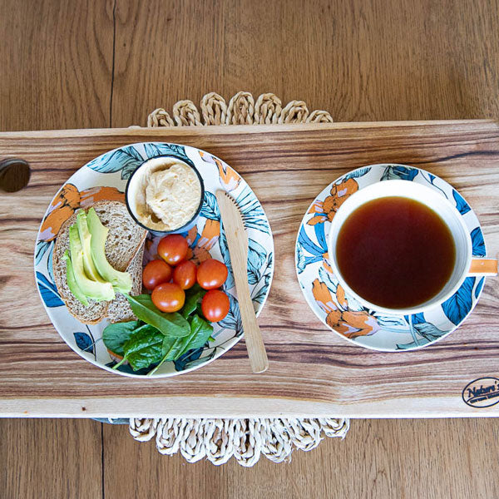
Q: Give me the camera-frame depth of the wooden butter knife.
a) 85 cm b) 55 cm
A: b)
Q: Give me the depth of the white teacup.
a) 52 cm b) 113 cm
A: a)
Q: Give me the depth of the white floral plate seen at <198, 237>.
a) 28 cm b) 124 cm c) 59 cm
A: c)
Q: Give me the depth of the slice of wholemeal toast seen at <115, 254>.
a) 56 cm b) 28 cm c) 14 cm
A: a)
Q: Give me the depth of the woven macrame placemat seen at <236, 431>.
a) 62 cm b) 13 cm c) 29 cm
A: a)
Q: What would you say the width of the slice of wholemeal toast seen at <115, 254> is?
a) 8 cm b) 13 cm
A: a)
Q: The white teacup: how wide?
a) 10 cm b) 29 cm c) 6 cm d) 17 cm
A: a)
